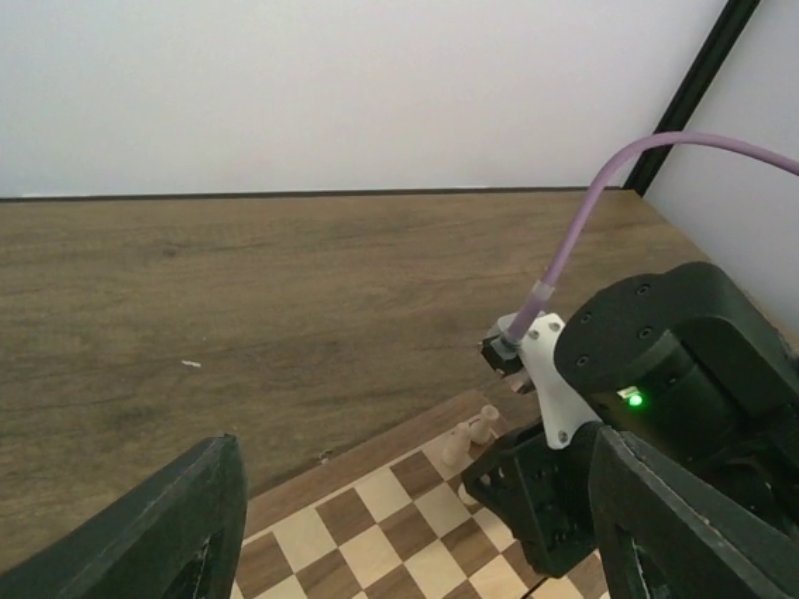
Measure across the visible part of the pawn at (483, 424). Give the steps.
Physical size ≈ 3.2 cm
Edge pixels: (477, 442), (490, 405)
Size in the image = √((490 − 477)² + (442 − 405)²) = 39 px
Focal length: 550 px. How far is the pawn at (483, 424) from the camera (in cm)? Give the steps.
Depth = focal length × physical size ÷ size in the image = 550 × 3.2 ÷ 39 = 45.1 cm
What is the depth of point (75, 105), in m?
0.55
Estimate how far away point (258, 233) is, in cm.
60.5
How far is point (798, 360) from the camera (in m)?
0.22
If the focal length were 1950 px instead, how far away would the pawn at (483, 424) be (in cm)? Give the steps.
Depth = focal length × physical size ÷ size in the image = 1950 × 3.2 ÷ 39 = 160.0 cm
